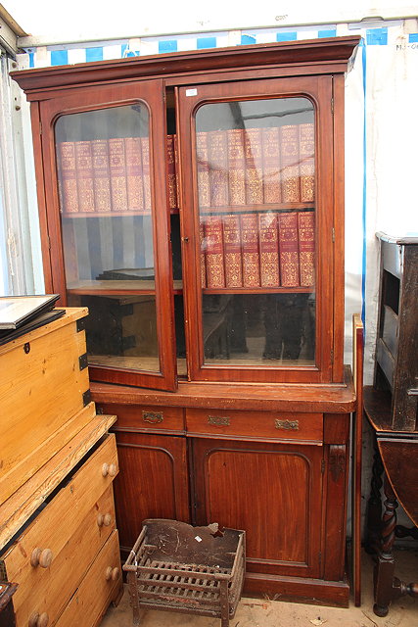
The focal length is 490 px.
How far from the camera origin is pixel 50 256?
6.53 ft

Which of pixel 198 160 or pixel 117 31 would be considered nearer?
pixel 198 160

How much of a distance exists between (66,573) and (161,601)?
0.41m

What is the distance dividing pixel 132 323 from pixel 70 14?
138cm

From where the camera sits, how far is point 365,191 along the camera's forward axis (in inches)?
84.4

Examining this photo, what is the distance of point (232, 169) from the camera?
1854mm

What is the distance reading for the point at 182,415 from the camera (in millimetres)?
1945

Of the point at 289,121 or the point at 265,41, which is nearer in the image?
the point at 289,121

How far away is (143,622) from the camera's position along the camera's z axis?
193 cm

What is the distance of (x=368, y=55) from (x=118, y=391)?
174 cm

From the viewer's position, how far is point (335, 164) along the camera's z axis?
5.66 ft

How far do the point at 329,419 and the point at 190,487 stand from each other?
0.64 m

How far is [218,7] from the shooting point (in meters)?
2.10

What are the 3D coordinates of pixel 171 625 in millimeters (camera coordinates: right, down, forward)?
(-145, 1219, 1913)

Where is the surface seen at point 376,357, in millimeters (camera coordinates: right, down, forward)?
(762, 198, 2229)

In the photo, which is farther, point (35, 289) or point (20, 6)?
point (35, 289)

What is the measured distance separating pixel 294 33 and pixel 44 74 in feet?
3.51

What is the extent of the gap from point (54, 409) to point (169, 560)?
808mm

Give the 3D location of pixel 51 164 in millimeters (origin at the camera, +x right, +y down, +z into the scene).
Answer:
(-622, -589, 1931)

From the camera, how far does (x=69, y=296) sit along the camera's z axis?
2.03 metres

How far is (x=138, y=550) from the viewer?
192 centimetres
